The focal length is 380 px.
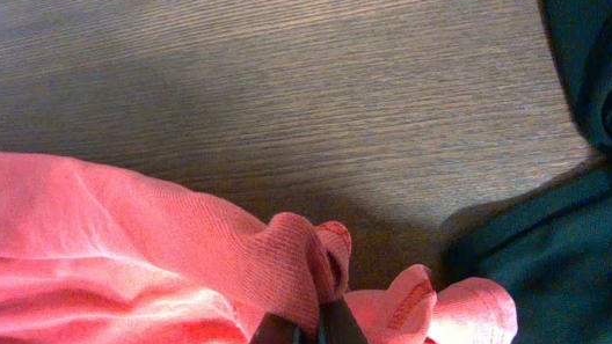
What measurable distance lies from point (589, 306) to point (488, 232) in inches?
2.30

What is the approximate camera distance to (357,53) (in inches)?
8.89

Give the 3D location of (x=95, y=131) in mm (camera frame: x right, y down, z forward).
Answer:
(-143, -28, 254)

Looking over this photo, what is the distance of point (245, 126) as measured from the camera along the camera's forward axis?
236 millimetres

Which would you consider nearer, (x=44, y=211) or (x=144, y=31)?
(x=44, y=211)

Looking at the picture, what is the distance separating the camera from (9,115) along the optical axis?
26.7 cm

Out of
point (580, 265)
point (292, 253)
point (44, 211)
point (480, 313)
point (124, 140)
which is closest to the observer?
point (292, 253)

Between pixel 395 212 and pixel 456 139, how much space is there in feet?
0.178

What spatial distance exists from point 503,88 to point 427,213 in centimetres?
8.3

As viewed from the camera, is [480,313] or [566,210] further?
[566,210]

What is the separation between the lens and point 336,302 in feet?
0.262

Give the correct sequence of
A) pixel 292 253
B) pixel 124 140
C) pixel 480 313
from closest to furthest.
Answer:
pixel 292 253 → pixel 480 313 → pixel 124 140

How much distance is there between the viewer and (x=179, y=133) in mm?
243

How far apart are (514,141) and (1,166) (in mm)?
307

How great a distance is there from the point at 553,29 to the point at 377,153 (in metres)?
0.119

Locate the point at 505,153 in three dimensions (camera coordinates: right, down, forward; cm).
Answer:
(11.2, -1.0, 20.9)

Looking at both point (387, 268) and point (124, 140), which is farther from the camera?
point (124, 140)

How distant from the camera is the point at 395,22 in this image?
0.223 meters

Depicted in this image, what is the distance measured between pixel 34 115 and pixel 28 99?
1.3cm

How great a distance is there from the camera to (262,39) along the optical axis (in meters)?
0.237

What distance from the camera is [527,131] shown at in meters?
0.207

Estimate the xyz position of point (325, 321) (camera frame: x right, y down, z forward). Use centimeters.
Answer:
(0.4, 2.8, 7.1)

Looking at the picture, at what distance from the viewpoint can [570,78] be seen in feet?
0.661
